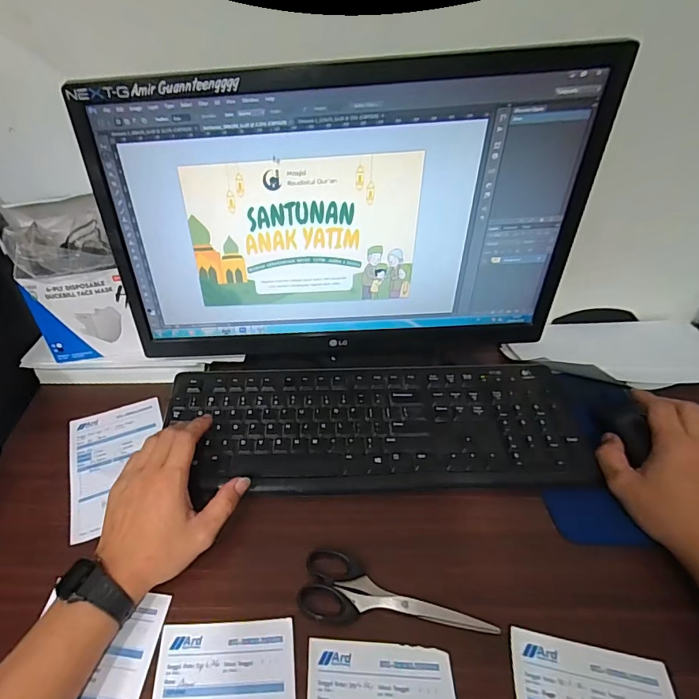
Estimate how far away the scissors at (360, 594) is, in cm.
36.1
